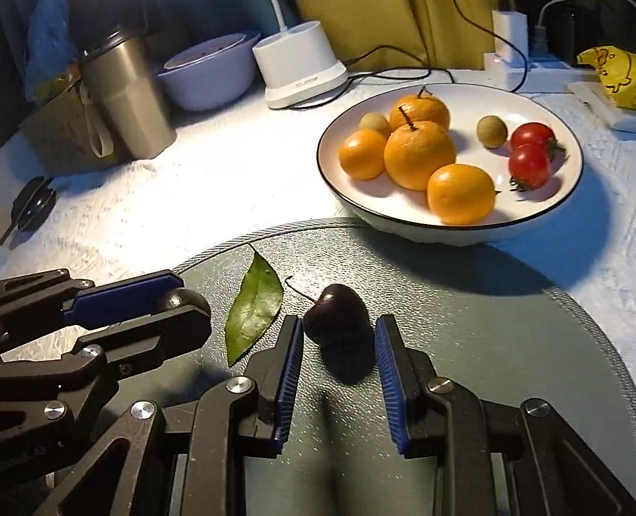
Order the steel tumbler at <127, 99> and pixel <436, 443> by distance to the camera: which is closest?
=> Pixel <436, 443>.
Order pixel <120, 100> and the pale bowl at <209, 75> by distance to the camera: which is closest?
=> Pixel <120, 100>.
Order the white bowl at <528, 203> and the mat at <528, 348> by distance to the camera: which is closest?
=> The mat.
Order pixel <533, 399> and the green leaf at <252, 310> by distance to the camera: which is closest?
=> Pixel <533, 399>.
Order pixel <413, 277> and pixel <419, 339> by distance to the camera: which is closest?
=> Pixel <419, 339>.
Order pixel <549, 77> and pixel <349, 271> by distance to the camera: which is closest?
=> Pixel <349, 271>.
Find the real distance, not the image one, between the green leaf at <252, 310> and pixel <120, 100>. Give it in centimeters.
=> 29.8 centimeters.
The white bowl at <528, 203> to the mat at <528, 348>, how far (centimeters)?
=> 8.9 centimeters.
